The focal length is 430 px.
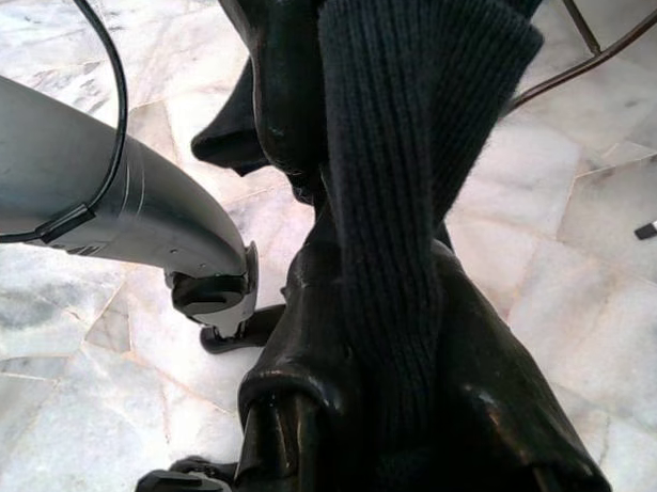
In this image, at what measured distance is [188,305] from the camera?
444 mm

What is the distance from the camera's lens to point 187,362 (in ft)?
2.588

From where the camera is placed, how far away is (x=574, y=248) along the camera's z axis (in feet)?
2.753

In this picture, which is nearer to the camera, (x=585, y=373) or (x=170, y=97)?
(x=585, y=373)

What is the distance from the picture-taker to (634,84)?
38.82 inches

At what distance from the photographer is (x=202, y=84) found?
107.7cm

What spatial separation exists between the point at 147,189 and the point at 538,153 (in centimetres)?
88.0

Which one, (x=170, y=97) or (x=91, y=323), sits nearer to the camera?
(x=91, y=323)

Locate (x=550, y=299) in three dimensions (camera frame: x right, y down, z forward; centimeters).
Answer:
(41.5, 10.0, 80.1)

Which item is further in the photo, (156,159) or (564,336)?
(564,336)

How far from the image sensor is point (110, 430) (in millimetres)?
750

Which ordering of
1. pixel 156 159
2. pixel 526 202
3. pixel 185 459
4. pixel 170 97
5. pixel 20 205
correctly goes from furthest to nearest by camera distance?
pixel 170 97, pixel 526 202, pixel 185 459, pixel 156 159, pixel 20 205

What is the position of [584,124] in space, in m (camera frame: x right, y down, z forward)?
(0.574, -0.273, 0.953)

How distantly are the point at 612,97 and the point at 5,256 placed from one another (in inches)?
54.95

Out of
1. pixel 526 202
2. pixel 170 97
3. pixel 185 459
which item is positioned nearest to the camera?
pixel 185 459

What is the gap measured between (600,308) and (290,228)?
60.6 cm

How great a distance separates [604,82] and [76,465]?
4.397ft

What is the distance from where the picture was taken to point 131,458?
0.728 m

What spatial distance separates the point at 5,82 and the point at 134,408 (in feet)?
2.190

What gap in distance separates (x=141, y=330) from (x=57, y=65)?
0.835m

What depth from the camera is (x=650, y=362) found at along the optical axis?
738 mm

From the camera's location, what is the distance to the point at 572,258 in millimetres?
830

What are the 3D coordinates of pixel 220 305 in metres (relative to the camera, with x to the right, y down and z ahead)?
(-0.118, 0.065, 0.469)
